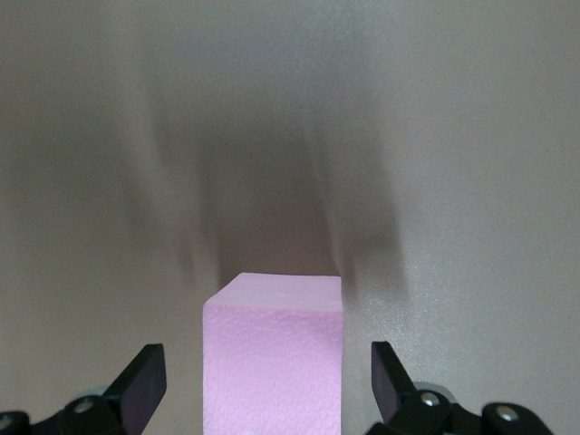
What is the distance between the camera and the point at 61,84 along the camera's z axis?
216 mm

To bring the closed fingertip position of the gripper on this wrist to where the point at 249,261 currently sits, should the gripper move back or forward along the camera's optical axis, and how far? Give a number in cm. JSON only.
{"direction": "forward", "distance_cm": 4.3}

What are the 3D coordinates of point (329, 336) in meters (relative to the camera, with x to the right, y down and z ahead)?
(0.015, 0.046, 0.137)

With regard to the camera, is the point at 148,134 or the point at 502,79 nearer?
the point at 502,79

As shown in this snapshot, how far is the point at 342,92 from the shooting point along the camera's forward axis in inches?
7.65

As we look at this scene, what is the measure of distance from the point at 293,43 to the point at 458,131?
103mm

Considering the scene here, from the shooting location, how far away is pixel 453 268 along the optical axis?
0.629 feet

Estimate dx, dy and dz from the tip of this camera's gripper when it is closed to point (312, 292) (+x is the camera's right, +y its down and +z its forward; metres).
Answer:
(0.020, -0.025, 0.002)

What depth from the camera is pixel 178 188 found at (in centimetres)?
21.0

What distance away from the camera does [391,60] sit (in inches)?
7.47

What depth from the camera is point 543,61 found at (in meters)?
0.180

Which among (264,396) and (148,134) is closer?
(264,396)

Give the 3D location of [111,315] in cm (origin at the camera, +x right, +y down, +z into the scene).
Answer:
(-11.4, 6.1, 22.0)

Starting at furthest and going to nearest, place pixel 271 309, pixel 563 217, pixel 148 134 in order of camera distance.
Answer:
1. pixel 148 134
2. pixel 563 217
3. pixel 271 309

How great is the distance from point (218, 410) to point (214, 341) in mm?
29

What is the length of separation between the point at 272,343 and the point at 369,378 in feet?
0.300

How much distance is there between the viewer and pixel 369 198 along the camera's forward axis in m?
0.196

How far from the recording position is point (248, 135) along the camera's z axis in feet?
0.664

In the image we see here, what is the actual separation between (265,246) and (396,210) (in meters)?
0.076

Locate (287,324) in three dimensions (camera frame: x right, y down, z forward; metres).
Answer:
(-0.002, 0.042, 0.139)

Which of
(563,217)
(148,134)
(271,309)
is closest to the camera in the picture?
(271,309)

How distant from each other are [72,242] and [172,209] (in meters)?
0.072

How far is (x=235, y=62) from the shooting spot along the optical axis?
0.201 meters

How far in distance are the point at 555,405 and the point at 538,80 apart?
0.572ft

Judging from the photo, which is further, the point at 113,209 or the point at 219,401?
the point at 113,209

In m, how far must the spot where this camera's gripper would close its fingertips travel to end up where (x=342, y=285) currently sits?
0.058

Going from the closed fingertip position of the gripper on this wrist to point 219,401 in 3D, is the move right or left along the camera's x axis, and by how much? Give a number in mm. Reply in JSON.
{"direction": "left", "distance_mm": 19}
